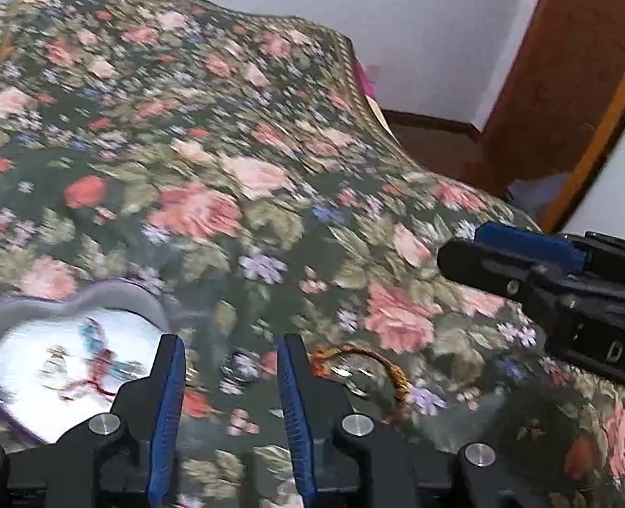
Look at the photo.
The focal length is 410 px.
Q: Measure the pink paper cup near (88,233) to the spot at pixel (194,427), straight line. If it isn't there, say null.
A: null
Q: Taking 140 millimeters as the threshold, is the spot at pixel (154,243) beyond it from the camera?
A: yes
